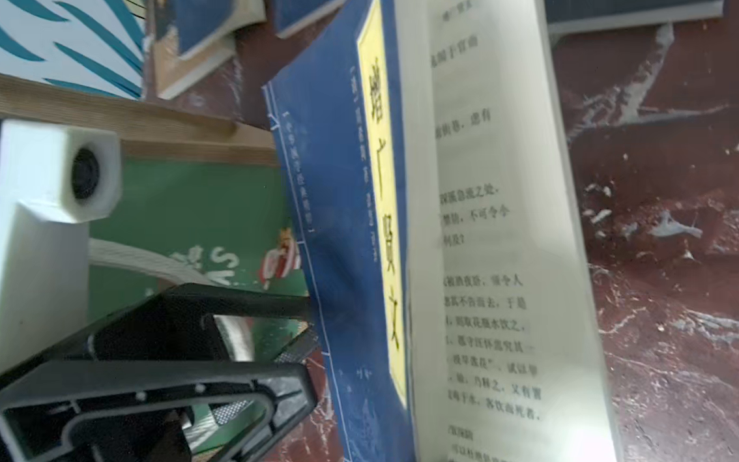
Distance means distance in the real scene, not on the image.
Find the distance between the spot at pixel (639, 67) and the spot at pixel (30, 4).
71.4 centimetres.
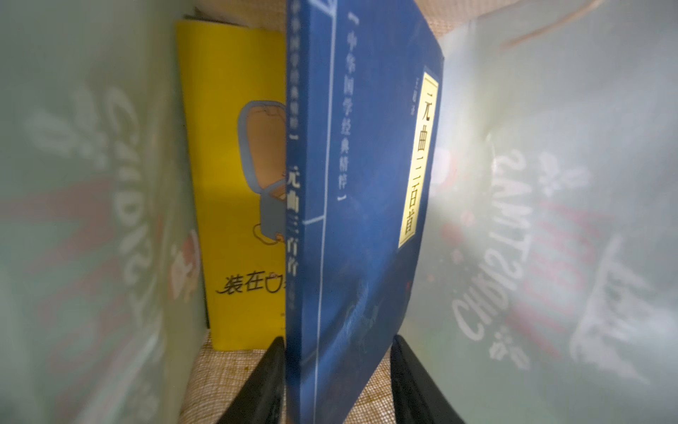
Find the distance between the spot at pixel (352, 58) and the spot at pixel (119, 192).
8.2 centimetres.
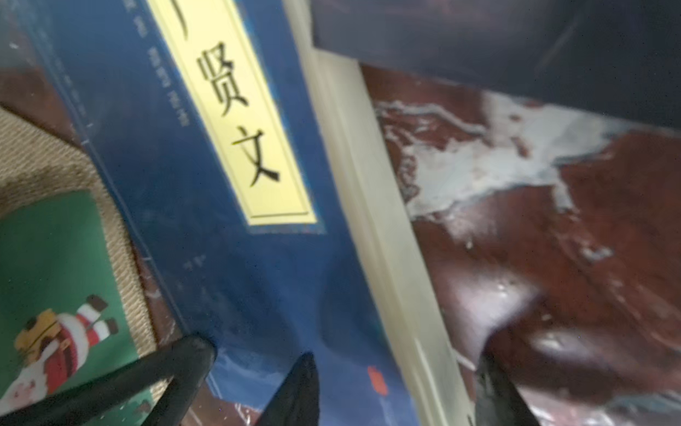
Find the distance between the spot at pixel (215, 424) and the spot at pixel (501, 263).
21.4 centimetres.
